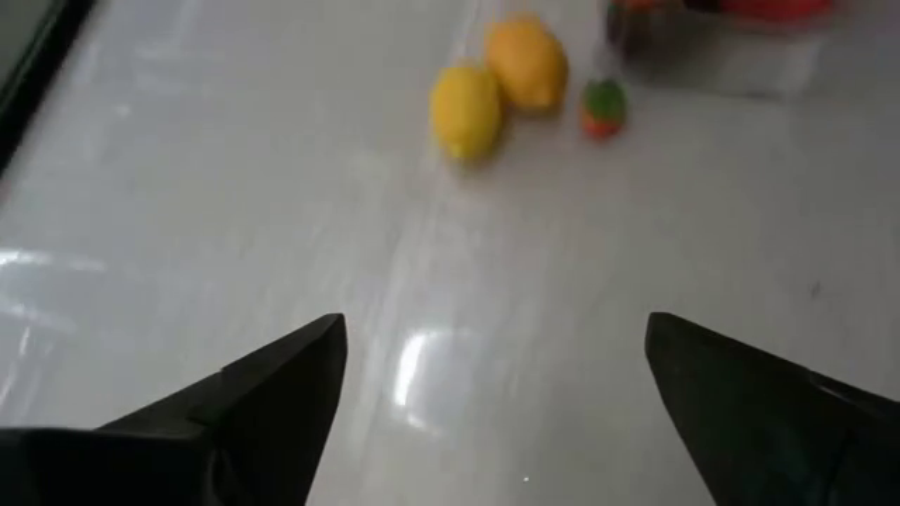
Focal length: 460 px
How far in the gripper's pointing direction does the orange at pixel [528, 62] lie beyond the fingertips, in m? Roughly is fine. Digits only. 0.22
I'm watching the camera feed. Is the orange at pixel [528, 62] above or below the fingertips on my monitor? above
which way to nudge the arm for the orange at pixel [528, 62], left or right right
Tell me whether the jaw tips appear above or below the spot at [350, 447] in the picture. above
